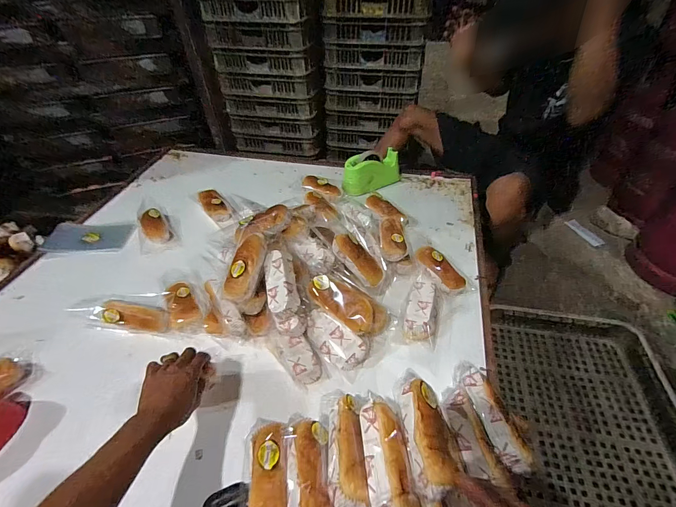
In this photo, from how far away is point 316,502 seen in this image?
0.374 m

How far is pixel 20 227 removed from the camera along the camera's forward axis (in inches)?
43.03

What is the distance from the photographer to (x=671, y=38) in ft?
3.540

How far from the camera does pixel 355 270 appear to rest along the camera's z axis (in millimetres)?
701

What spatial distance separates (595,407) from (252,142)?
60.06 inches

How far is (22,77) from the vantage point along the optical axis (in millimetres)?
1210

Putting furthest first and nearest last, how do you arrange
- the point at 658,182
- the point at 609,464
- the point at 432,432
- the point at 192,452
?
the point at 658,182, the point at 609,464, the point at 192,452, the point at 432,432

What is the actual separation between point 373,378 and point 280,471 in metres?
0.259

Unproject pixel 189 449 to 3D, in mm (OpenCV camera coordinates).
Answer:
(-256, 339, 564)

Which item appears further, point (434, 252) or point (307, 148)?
point (307, 148)

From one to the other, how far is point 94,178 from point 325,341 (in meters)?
1.480

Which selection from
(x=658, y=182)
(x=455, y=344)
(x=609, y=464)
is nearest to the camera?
(x=455, y=344)

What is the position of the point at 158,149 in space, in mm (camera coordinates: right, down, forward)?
(-834, -486, 1518)

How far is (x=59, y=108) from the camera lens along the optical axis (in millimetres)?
1316

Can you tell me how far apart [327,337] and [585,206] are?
1253mm

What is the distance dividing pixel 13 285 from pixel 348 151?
48.55 inches

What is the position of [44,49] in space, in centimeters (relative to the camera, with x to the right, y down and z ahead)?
(-106.8, -74.4, 118.7)

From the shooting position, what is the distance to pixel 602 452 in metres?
0.760

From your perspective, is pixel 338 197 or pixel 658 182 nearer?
pixel 338 197

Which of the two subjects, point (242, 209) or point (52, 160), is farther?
point (52, 160)

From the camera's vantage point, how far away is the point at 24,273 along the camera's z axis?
86.5cm

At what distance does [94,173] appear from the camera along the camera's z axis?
4.881 feet

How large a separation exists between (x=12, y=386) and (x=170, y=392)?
44.4 centimetres
